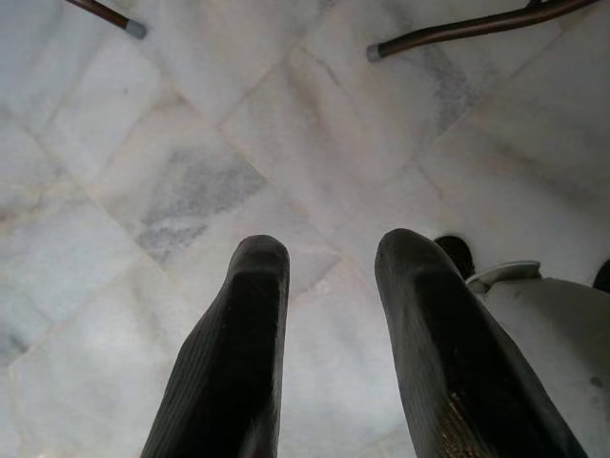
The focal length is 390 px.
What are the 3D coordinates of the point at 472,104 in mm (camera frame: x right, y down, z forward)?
(272, -202, 634)

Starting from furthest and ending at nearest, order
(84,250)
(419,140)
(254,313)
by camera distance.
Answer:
(84,250)
(419,140)
(254,313)

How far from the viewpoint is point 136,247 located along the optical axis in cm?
72.2

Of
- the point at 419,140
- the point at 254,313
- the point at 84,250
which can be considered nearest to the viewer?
the point at 254,313

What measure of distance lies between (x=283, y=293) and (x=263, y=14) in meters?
0.725

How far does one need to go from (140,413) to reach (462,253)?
2.154 ft

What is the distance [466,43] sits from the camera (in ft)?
2.081

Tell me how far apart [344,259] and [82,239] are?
0.503 metres

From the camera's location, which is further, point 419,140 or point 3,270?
point 3,270

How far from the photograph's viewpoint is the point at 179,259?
0.709 m

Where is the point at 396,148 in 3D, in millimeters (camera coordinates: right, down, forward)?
(149, -132, 651)

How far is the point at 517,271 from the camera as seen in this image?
0.883 feet

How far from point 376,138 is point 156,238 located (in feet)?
1.425

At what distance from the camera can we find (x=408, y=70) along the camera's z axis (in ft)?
2.123

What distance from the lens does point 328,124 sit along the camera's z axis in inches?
26.25

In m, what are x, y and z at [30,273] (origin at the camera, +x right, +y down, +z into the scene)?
(-0.548, 0.092, 0.759)

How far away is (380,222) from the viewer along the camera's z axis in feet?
2.146

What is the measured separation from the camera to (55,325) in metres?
0.752

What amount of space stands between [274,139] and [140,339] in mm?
448

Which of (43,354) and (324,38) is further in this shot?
(43,354)

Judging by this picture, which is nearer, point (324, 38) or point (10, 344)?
point (324, 38)

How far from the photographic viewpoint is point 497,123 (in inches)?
24.81

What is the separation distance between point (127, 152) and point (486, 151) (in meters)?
0.640
